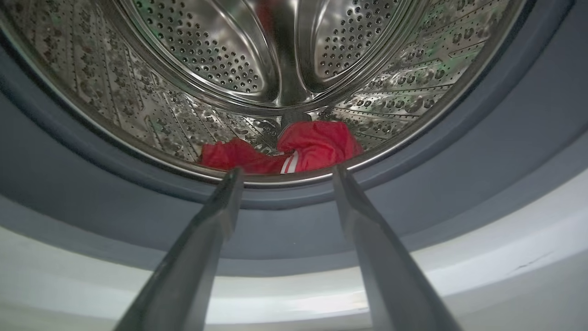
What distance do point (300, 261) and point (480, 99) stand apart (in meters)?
0.18

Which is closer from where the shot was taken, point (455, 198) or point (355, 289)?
point (455, 198)

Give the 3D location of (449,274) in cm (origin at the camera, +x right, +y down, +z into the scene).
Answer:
(14.3, 10.6, 20.2)

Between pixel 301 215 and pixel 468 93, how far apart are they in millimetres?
169

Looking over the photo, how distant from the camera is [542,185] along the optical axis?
0.12 m

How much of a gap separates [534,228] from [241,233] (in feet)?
0.73

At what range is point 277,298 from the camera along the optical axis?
0.775 feet

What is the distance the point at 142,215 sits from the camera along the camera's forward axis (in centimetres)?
16.4

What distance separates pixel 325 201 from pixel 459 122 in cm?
12.8

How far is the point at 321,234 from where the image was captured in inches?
7.40

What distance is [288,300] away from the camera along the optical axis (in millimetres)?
236

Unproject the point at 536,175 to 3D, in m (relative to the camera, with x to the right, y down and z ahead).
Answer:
(0.134, 0.009, 0.117)

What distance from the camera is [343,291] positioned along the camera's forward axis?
232mm

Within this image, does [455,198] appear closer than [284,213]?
Yes

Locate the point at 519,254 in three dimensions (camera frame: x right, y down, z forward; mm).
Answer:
(182, 77, 171)

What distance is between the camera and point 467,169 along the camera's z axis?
0.510 feet

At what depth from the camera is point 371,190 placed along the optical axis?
208 millimetres

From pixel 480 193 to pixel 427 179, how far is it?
0.04 meters

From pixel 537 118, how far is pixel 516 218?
0.230 feet

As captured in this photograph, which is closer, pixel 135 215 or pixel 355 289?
pixel 135 215

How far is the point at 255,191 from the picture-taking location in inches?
8.85
